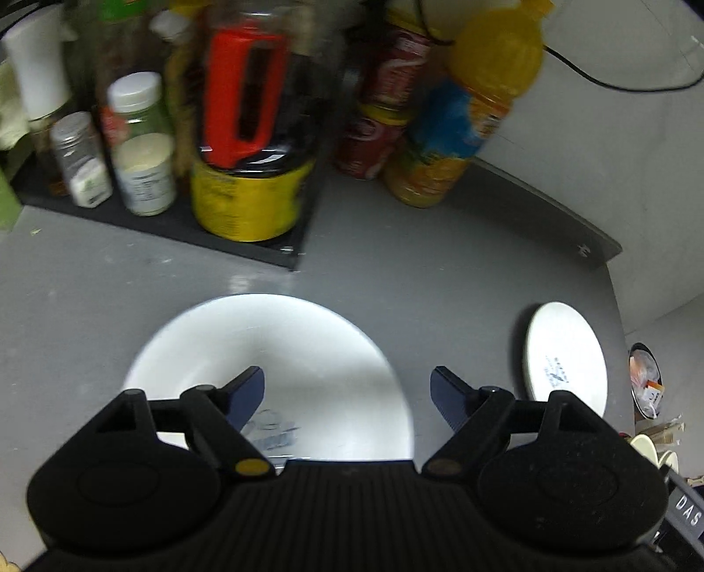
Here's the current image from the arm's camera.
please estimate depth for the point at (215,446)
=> 6.7 cm
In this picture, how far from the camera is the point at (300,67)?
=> 15.6 cm
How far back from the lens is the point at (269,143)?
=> 19.7 cm
